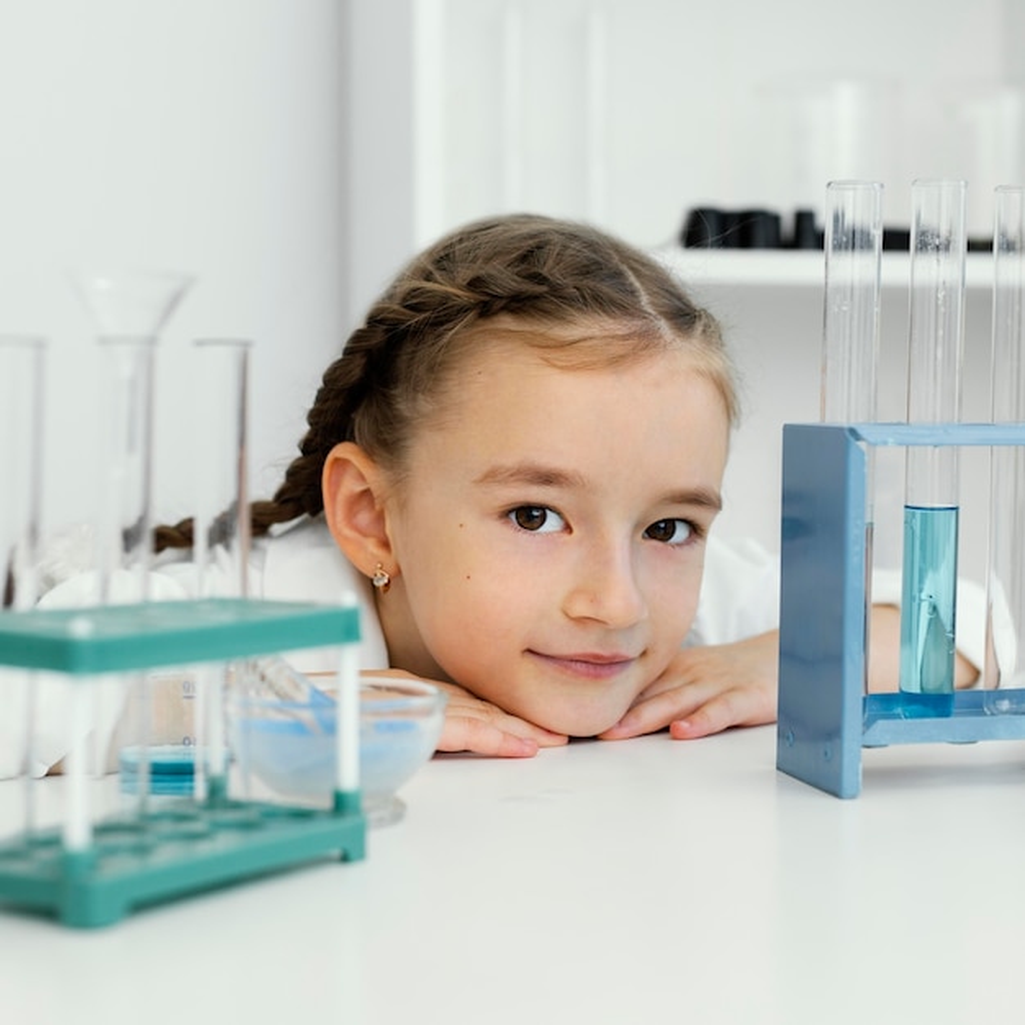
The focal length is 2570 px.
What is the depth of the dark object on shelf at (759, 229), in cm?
132.5
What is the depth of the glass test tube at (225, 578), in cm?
64.4
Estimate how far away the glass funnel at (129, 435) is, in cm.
62.2
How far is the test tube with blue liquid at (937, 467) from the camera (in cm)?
76.3
